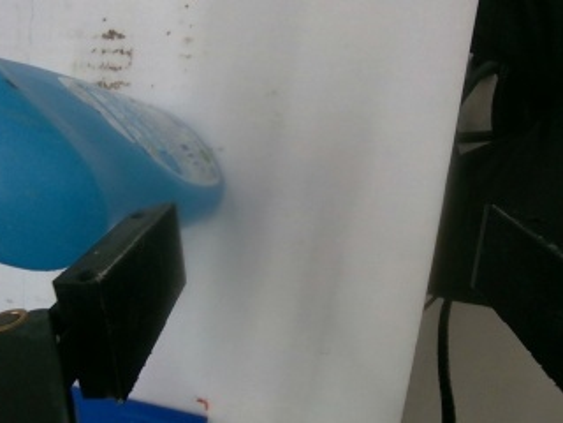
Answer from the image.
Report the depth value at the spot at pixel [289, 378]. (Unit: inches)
approx. 10.9 in

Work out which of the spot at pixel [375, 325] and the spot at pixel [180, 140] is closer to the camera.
the spot at pixel [180, 140]

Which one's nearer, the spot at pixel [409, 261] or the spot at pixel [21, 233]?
the spot at pixel [21, 233]

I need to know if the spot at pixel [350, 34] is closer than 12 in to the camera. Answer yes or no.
yes

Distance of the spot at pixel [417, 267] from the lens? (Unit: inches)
approx. 10.1 in

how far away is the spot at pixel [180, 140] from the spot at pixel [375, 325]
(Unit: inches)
approx. 7.0 in

